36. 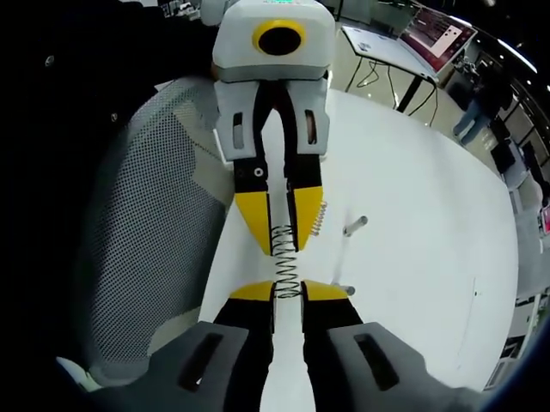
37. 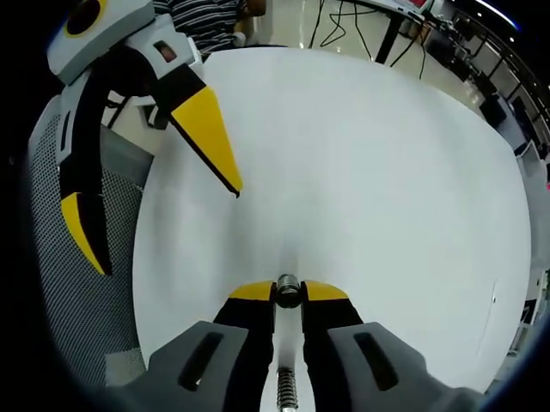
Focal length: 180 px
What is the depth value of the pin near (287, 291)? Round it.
4 in
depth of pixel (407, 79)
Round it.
10 in
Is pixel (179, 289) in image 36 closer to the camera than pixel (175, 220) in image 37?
no
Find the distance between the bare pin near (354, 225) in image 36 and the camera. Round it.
9 in
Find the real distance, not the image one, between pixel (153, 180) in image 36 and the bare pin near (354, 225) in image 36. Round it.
10 in
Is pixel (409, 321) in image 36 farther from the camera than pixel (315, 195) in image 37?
yes
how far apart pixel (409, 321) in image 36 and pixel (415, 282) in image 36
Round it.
3 in
